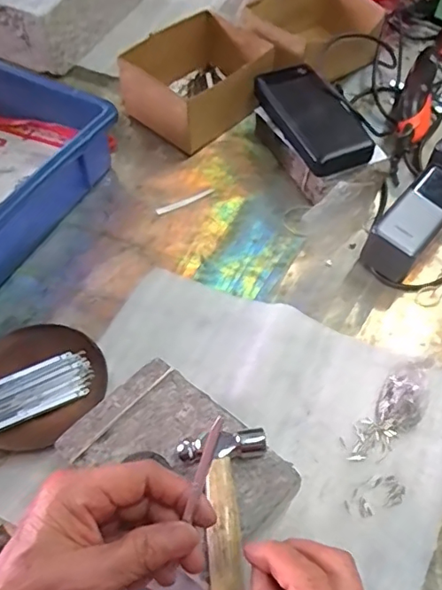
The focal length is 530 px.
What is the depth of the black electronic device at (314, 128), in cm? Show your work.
Edge pixels: (275, 70), (354, 168)
True span ~ 14.1 cm
Span in pixels = sqrt((354 - 275)**2 + (168 - 70)**2) = 126 px
Depth = focal length * true span / span in pixels = 530 * 14.1 / 126 = 59.3 cm
